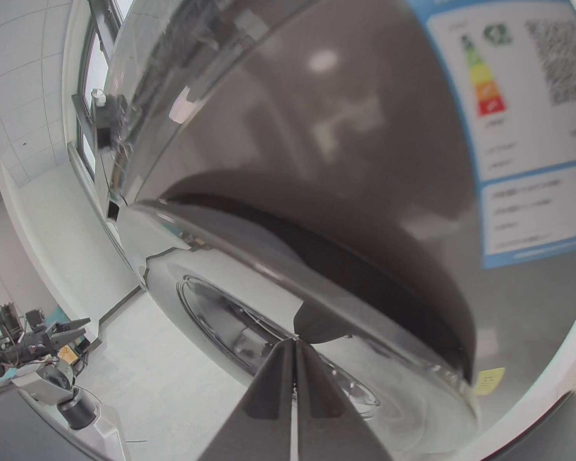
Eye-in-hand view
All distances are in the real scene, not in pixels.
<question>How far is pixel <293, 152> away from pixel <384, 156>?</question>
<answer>3.4 cm</answer>
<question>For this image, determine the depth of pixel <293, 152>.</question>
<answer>7.6 cm</answer>
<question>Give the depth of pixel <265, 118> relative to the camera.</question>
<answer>7.4 cm</answer>
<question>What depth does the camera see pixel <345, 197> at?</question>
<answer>7.5 cm</answer>
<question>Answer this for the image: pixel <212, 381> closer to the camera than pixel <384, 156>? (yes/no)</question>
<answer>No</answer>
